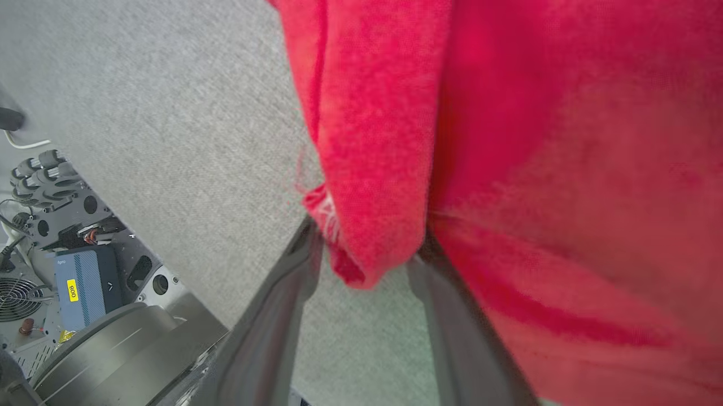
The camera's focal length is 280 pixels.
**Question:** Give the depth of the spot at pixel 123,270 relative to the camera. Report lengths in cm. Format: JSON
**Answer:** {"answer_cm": 23.4}

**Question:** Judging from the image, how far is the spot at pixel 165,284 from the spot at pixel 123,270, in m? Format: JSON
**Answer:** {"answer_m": 0.042}

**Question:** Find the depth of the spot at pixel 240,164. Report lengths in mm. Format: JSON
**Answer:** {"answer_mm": 106}

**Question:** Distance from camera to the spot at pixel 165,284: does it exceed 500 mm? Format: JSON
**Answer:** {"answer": false}

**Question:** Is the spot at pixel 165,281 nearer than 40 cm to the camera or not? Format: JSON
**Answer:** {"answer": true}

